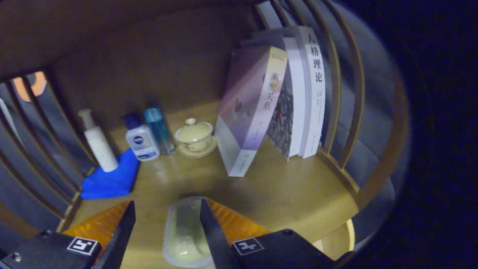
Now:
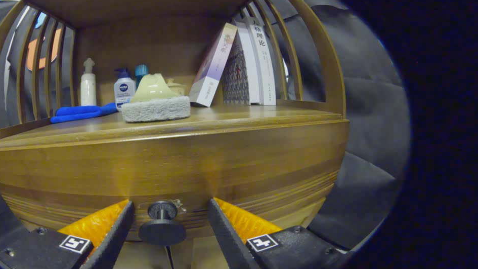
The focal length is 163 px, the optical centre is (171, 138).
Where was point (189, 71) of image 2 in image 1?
[211, 93]
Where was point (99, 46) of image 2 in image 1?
[85, 83]
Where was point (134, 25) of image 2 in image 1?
[116, 41]
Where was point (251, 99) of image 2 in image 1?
[290, 152]
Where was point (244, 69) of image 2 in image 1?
[289, 116]
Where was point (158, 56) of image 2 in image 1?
[168, 83]
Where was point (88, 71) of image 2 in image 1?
[89, 124]
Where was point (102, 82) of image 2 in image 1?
[110, 129]
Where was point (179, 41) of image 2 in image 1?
[191, 54]
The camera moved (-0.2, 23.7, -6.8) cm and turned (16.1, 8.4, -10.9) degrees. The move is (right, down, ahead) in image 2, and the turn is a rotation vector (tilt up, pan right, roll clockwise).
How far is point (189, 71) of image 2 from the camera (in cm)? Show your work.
In image 1: (211, 93)
Lens distortion: too large to triangulate
Depth by eye ≈ 44.2 cm
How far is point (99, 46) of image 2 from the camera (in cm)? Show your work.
In image 1: (85, 83)
Lens distortion: too large to triangulate
Depth by eye ≈ 39.7 cm
